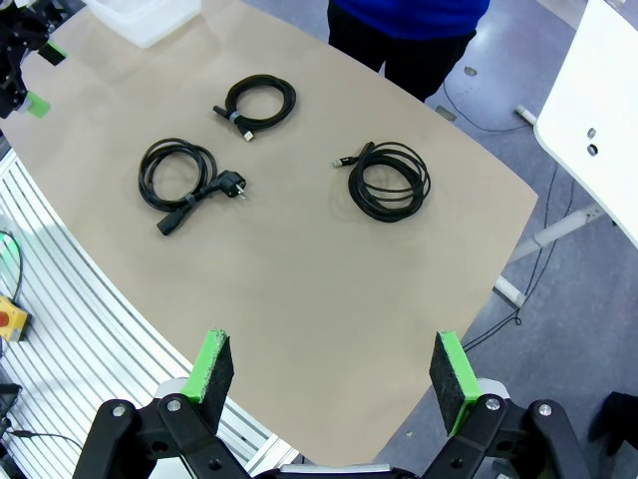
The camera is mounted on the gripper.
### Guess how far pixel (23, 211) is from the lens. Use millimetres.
679 millimetres

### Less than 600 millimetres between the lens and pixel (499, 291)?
no

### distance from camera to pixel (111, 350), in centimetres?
61.3 centimetres

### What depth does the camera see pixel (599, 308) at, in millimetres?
1449 millimetres

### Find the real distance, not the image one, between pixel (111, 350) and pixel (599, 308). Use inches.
79.6 inches

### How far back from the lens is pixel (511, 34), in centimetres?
193.9 centimetres

